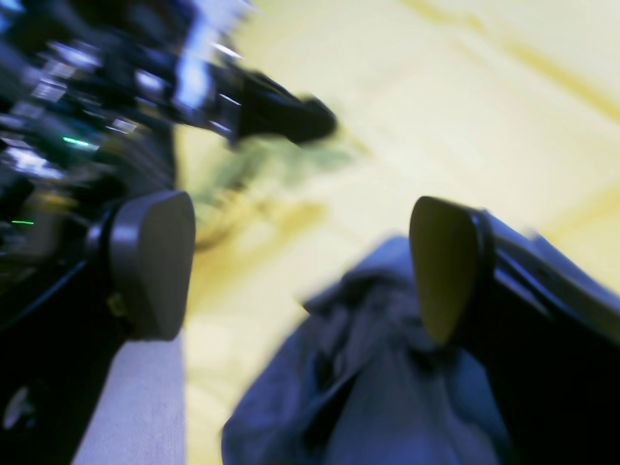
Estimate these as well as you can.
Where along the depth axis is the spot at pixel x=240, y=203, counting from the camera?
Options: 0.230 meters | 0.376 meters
0.376 meters
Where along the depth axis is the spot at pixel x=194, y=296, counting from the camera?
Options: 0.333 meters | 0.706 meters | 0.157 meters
0.333 meters
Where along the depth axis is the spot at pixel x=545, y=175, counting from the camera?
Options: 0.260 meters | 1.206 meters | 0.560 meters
0.260 meters
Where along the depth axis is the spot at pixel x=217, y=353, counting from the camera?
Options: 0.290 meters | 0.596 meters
0.290 meters
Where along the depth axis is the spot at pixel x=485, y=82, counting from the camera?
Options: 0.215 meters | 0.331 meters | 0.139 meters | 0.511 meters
0.331 meters
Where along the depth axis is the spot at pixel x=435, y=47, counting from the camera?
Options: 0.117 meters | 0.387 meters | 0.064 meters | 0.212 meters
0.387 meters
